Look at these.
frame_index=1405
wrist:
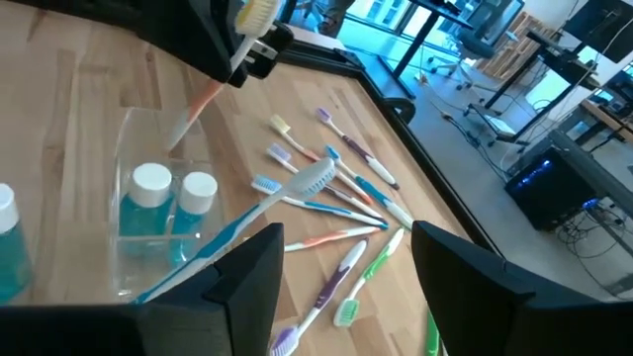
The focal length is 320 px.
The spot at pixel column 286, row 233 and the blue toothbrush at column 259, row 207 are 14.3 centimetres apart.
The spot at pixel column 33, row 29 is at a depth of 37.4 centimetres.
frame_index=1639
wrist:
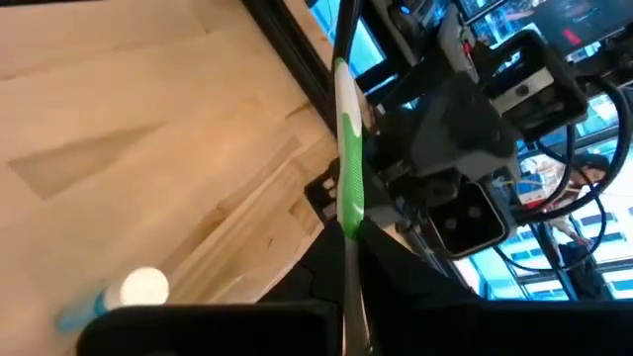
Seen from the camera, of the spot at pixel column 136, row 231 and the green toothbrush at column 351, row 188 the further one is the spot at pixel column 136, row 231.
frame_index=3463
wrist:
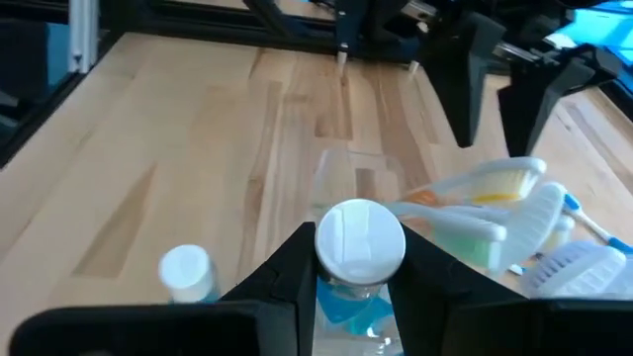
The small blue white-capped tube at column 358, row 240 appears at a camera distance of 8.0 centimetres.
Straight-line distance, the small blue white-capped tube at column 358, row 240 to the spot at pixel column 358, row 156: 26.3 centimetres.
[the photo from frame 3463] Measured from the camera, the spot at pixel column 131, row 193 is 27.6 centimetres away.
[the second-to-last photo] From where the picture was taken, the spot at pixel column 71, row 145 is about 23.0 centimetres away.
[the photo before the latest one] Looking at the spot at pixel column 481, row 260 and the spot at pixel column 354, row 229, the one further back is the spot at pixel column 481, row 260.
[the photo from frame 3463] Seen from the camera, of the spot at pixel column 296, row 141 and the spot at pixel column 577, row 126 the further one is the spot at pixel column 577, row 126.
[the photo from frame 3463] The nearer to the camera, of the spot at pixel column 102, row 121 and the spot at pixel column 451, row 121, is the spot at pixel column 451, row 121.
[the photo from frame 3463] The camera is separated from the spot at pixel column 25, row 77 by 35.4 centimetres.
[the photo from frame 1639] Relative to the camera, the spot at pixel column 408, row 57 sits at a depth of 77.2 centimetres.
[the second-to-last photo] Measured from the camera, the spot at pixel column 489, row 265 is 339.1 centimetres away.
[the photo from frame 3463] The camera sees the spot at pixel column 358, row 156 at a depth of 33.9 centimetres.
